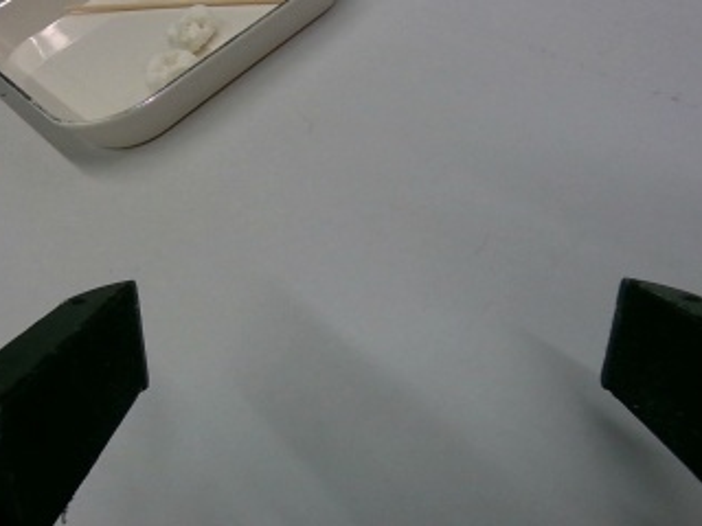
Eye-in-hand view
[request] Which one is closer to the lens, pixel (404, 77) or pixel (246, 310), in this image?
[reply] Pixel (246, 310) is closest.
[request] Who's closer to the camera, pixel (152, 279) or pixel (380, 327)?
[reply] The nearer one is pixel (380, 327).
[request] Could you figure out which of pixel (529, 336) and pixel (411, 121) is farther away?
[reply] Pixel (411, 121) is further away.
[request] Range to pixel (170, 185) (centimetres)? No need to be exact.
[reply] Approximately 17 cm.
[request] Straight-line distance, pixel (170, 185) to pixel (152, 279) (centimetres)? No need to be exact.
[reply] That's roughly 4 cm.
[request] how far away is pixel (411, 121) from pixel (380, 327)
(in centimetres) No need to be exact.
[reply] About 8 cm, straight-line.
